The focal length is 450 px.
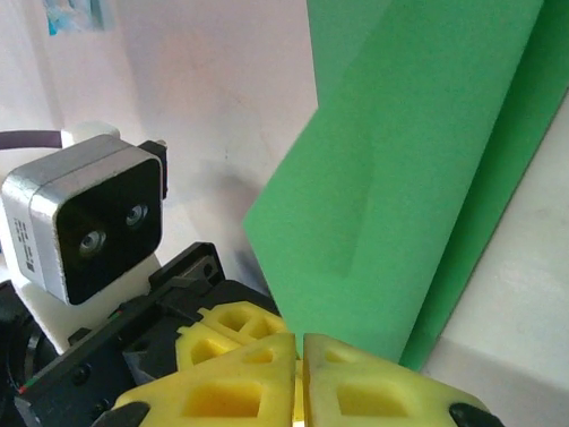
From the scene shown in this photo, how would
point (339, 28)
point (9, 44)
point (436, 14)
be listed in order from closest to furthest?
point (436, 14) → point (339, 28) → point (9, 44)

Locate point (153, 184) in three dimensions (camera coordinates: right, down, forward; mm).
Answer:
(-44, -10, 150)

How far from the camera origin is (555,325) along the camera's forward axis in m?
0.092

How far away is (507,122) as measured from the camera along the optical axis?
0.287 ft

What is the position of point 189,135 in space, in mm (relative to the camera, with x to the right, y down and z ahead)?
(-51, -42, 239)

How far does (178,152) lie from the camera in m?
0.263

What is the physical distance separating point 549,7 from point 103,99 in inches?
15.45

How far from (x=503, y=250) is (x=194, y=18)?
6.44 inches

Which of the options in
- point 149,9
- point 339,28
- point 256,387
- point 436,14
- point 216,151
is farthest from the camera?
point 149,9

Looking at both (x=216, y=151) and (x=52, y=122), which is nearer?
(x=216, y=151)

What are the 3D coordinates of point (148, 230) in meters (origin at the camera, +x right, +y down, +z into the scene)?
(-0.048, 0.006, 0.159)

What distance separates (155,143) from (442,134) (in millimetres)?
108

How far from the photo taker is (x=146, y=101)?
0.288 metres

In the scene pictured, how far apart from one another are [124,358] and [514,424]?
121 mm

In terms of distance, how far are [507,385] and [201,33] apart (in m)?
0.174

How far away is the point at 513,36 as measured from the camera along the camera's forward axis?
0.081 m

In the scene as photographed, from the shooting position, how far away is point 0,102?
0.643 meters

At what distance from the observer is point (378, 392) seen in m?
0.073

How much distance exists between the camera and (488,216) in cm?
9.7

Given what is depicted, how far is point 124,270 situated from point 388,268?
3.57 inches

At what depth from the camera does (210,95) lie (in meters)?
0.203

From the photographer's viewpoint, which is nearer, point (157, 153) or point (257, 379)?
point (257, 379)

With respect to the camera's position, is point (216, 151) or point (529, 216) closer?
point (529, 216)
